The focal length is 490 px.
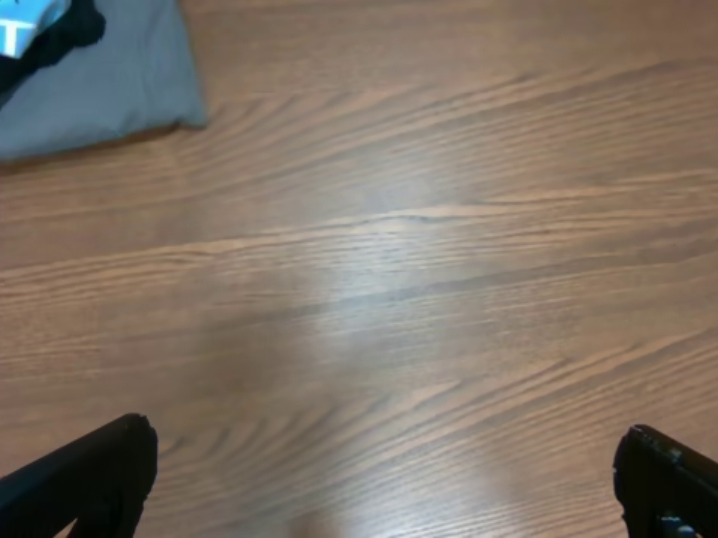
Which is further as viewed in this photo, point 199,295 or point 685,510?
point 199,295

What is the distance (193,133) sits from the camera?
0.441 metres

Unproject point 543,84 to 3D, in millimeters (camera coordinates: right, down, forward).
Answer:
(185, -185, 475)

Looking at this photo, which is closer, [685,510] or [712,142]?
[685,510]

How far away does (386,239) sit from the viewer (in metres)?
0.449

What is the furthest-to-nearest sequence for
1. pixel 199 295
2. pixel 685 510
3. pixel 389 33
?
1. pixel 389 33
2. pixel 199 295
3. pixel 685 510

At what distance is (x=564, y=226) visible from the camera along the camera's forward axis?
1.526 feet

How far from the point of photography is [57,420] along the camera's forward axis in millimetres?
414

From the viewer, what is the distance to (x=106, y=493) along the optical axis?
83 mm

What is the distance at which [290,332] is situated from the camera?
0.435 m

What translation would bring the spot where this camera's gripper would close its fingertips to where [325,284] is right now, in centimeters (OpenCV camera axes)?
(-3.5, -2.0, 34.6)

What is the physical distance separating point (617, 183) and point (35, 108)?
51.2 cm

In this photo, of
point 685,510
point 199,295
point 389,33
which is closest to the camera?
point 685,510

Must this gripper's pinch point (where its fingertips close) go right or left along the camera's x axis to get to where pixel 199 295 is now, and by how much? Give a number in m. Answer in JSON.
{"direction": "left", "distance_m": 0.143}

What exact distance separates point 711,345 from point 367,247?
36.5 cm

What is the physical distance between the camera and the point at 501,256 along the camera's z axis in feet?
1.499

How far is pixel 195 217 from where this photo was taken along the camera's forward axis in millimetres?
436

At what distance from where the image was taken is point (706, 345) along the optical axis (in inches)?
18.45

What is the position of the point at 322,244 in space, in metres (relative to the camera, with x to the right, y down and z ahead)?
(-0.032, -0.022, 0.443)

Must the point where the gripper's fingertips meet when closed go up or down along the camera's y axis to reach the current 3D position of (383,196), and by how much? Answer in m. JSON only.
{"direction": "up", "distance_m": 0.101}

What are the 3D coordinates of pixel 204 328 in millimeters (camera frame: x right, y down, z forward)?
(-133, 51, 429)

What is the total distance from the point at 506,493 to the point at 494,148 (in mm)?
327

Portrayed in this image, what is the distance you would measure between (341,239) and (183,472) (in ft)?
0.792

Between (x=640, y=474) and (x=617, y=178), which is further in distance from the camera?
(x=617, y=178)

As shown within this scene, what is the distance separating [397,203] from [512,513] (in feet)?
1.005

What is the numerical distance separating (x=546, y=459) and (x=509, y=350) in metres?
0.109

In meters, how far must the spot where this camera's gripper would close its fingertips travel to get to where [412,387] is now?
0.356
